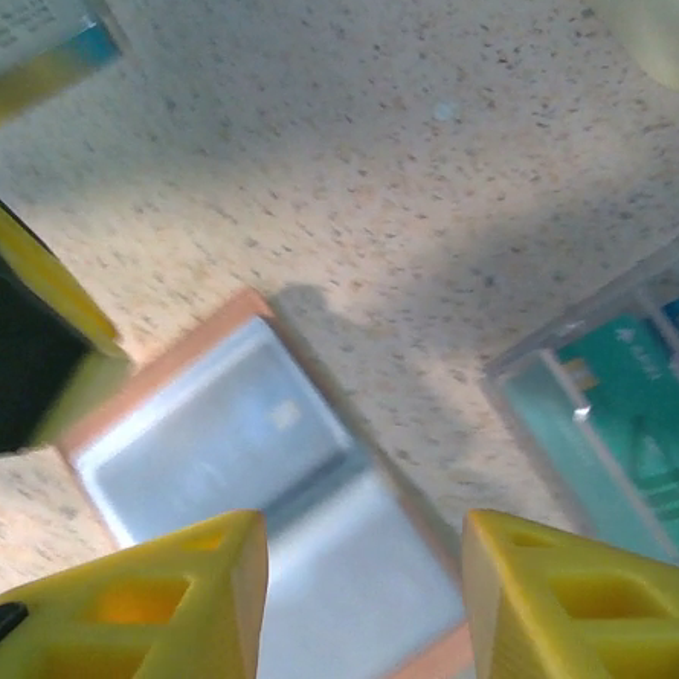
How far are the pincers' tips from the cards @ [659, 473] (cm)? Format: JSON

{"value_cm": 13.6}

